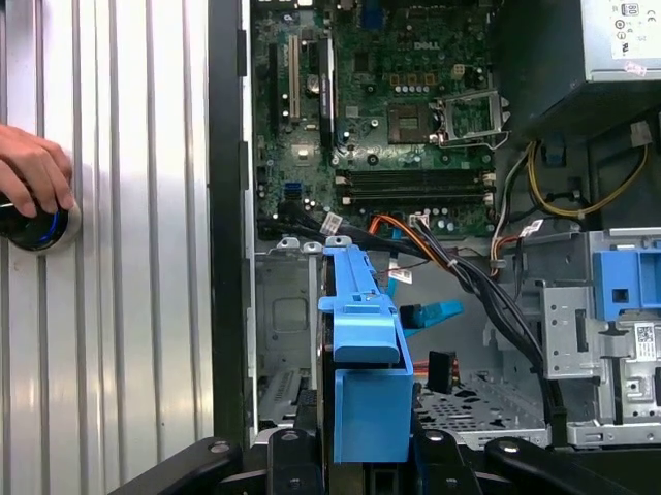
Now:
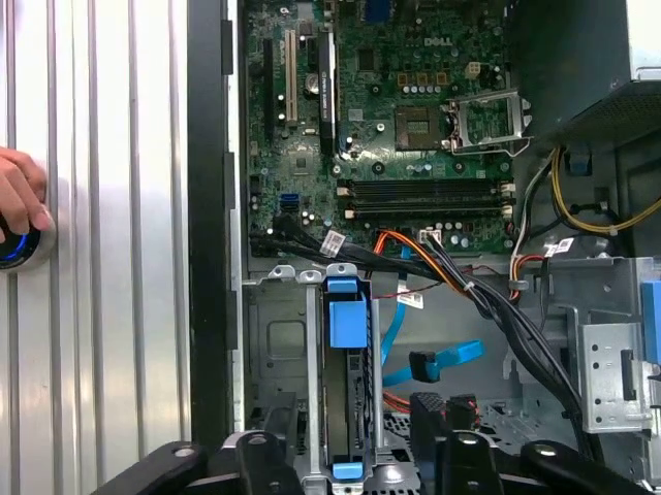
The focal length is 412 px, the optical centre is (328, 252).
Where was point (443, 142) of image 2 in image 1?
[431, 137]
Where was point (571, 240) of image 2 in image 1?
[541, 221]
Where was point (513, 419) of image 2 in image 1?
[494, 385]
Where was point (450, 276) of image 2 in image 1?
[436, 255]
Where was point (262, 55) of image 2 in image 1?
[268, 58]
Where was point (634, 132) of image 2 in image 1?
[599, 127]
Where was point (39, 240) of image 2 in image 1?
[66, 226]
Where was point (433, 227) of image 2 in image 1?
[421, 212]
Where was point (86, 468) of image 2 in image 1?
[109, 431]
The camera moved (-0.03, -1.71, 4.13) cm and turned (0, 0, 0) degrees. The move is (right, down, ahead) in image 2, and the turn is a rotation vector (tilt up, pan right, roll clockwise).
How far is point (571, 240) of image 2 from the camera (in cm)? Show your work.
Same point in image 1: (541, 221)
Lens distortion: small
With the camera's turn undone = (541, 221) rotated by (0, 0, 0) degrees = (541, 221)
Parallax in x = 541 - 571 = -30 px
Pixels from centre = 541 - 328 = 213 px
Depth = (focal length * move right - pixels from centre * move ahead) / parallax = (412 * (-0.03) - 213 * 4.13) / (-30) = (-12.36 - 879.69) / (-30) = -892.05 / (-30) = 29.7 cm
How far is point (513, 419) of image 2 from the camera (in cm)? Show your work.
Same point in image 1: (494, 385)
Lens distortion: small
With the camera's turn undone = (494, 385) rotated by (0, 0, 0) degrees = (494, 385)
Parallax in y = 385 - 419 = -34 px
Pixels from centre = 385 - 252 = 133 px
Depth = (focal length * move down - pixels from centre * move ahead) / parallax = (412 * (-1.71) - 133 * 4.13) / (-34) = (-704.52 - 549.29) / (-34) = -1253.81 / (-34) = 36.9 cm
